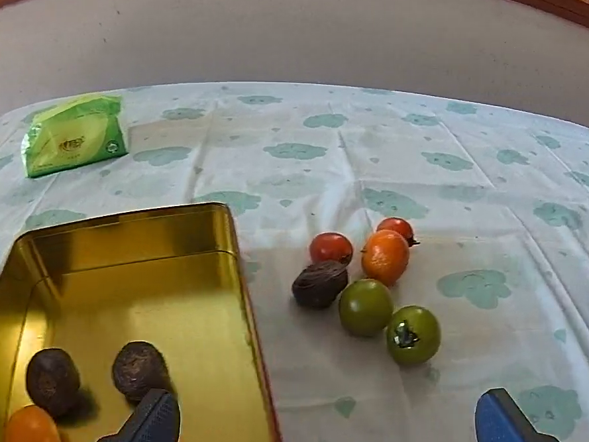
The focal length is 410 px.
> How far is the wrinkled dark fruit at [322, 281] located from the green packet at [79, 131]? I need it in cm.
35.5 centimetres
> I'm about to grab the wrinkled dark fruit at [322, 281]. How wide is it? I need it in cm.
3.9 centimetres
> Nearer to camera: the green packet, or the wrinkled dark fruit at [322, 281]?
the wrinkled dark fruit
